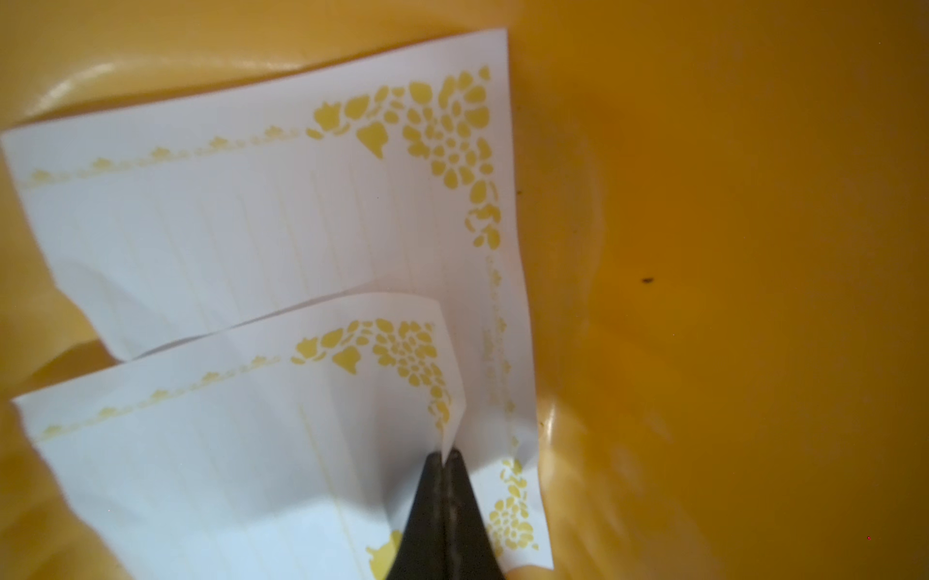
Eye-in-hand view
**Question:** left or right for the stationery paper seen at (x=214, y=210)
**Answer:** Left, I think.

